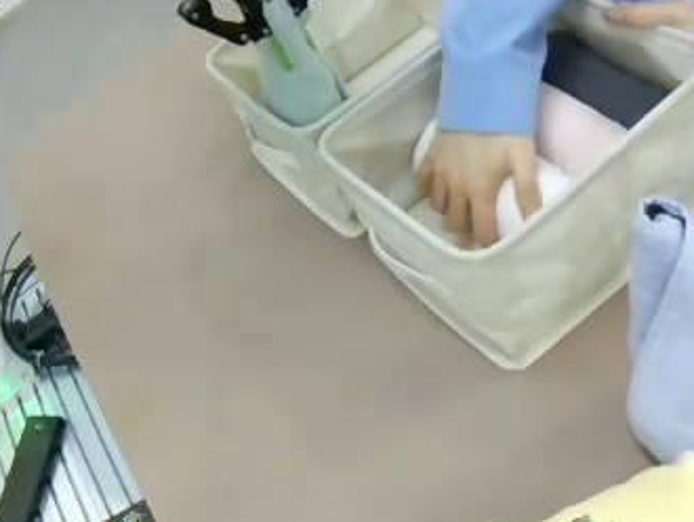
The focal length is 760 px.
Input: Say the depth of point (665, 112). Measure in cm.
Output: Around 51.8 cm.
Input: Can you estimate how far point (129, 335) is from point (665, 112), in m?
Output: The distance is about 0.555 m.
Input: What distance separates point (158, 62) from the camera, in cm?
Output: I'd estimate 109.9 cm.
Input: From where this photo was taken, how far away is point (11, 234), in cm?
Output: Approximately 245.1 cm.
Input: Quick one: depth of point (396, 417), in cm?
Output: About 60.7 cm.
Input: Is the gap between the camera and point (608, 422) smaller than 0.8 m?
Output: yep
